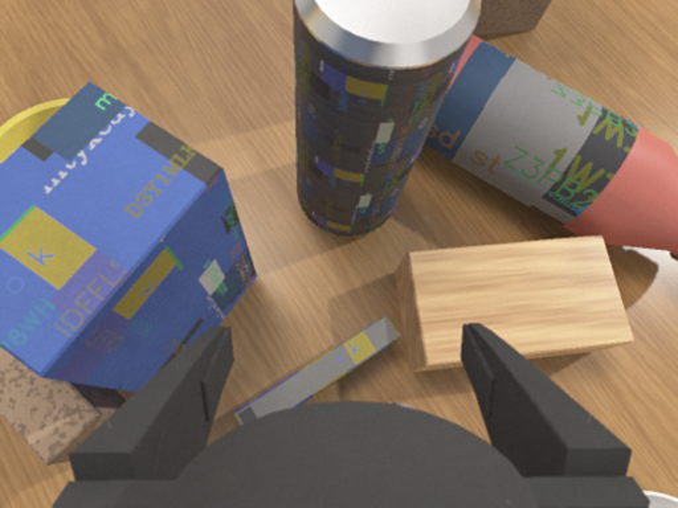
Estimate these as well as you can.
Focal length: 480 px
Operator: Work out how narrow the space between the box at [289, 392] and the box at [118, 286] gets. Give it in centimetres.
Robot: 3.2 cm
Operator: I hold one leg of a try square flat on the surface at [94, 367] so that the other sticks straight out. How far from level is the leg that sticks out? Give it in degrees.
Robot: 0 deg
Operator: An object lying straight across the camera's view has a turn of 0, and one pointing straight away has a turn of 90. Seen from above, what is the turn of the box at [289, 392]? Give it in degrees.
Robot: 33 deg
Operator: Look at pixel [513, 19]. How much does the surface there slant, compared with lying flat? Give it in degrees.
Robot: 90 deg
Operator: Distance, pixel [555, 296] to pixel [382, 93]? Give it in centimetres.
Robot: 13.0 cm
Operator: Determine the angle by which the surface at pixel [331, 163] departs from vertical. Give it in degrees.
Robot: 0 deg
